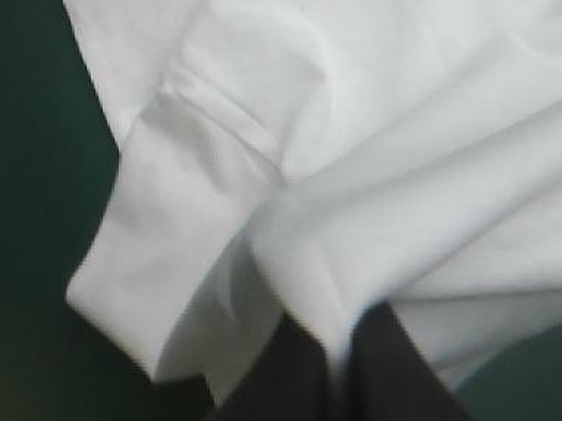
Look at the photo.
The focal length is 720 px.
[request] whats closer to the camera the spot at pixel (x=301, y=411) or the flat sleeve at (x=129, y=260)
Format: JSON
[reply] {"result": "spot at pixel (x=301, y=411)"}
[request] How much distance separates the camera from the spot at pixel (x=468, y=373) (m)? Roughly is fine. Format: JSON
[reply] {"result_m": 0.28}
[request] Is it the spot at pixel (x=479, y=2) or the spot at pixel (x=389, y=390) that's farther from the camera? Format: JSON
[reply] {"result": "spot at pixel (x=479, y=2)"}
